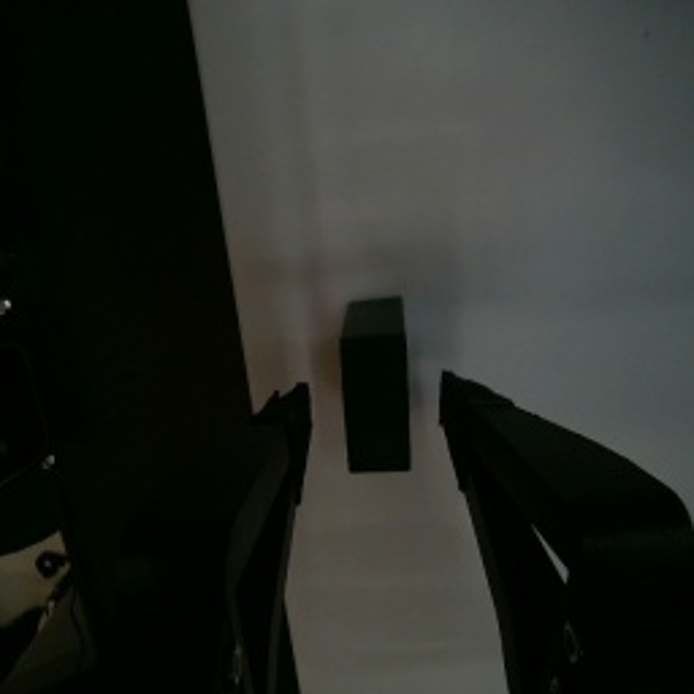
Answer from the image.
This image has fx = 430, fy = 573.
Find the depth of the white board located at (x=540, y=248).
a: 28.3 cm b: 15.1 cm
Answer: b
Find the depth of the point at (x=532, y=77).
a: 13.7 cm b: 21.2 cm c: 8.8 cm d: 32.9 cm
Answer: a
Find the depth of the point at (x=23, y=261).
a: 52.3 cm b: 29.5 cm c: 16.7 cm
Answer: c
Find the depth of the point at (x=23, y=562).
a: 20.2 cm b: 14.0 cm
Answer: a
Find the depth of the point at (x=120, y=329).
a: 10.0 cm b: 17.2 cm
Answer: b
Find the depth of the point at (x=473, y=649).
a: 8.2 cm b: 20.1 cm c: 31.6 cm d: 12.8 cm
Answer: b
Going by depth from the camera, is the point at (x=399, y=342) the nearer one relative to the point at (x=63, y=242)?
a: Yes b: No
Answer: a
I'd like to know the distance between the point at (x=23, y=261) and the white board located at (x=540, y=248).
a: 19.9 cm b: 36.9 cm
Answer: a
